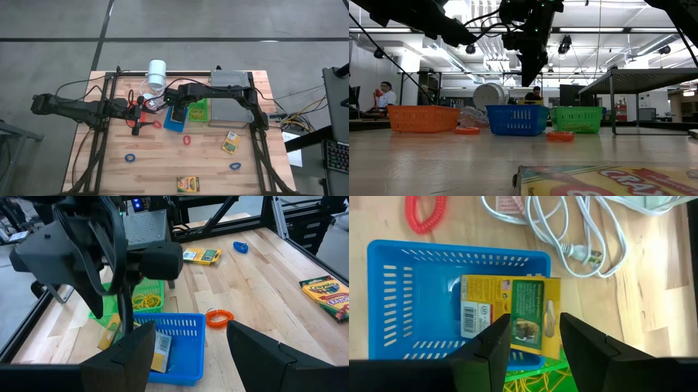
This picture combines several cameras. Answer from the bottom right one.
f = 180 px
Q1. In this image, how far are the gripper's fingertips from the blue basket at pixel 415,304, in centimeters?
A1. roughly 16 cm

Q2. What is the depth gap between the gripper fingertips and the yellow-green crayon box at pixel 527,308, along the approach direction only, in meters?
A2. Approximately 0.04 m.

